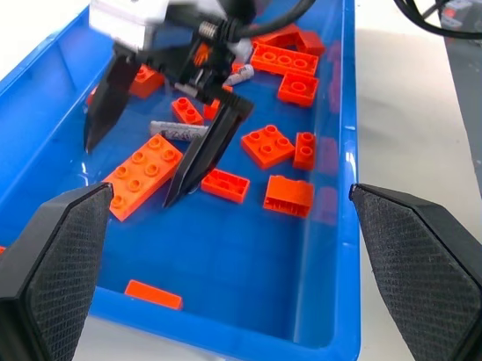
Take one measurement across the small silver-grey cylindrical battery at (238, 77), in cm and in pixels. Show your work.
Actual size ≈ 2.8 cm
Edges: (229, 85), (253, 67)
Size in the image = √((253 - 229)² + (85 - 67)²) = 30 px
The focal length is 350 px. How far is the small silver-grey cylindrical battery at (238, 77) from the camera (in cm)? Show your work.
Distance from the camera = focal length · actual size / size in the image = 350 · 2.8 / 30 = 32.7 cm
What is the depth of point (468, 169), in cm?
27.4
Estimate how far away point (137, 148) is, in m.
0.266
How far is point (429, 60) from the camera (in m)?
0.370
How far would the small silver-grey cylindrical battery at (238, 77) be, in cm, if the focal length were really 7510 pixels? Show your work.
Distance from the camera = focal length · actual size / size in the image = 7510 · 2.8 / 30 = 700.9 cm
